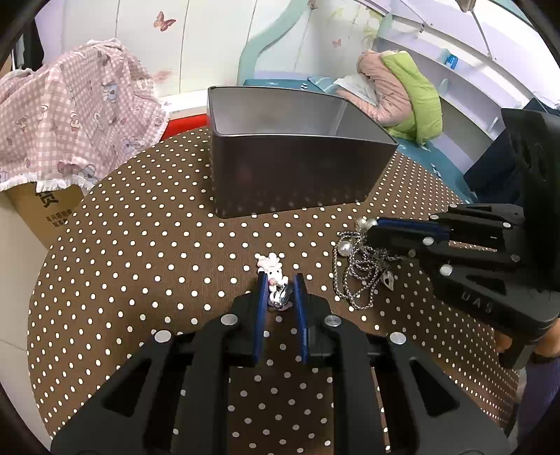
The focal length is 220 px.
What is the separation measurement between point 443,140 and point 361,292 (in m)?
1.680

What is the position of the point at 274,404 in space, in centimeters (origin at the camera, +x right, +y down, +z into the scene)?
(-0.3, 9.7, 8.6)

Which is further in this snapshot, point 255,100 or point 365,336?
point 255,100

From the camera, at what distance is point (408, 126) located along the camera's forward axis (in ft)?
3.294

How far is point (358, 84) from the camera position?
1088 mm

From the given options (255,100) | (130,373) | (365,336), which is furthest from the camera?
(255,100)

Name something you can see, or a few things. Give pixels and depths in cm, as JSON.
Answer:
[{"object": "silvery clasp", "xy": [282, 296], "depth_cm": 12.2}, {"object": "round table", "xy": [147, 245], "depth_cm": 12.8}]

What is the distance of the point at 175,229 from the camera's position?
5.55 inches

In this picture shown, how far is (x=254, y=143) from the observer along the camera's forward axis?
111mm

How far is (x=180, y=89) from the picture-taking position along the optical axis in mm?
1016

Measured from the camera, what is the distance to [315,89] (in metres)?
1.270

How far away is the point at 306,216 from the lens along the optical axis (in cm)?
17.2

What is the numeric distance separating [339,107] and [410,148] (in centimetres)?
114.1

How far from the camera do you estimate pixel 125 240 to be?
126mm

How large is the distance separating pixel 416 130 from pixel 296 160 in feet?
4.229

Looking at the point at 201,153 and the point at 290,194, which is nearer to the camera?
the point at 290,194

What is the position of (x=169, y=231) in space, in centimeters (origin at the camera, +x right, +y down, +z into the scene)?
(-7.9, 0.4, 13.9)

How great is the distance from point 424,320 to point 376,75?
4.477ft
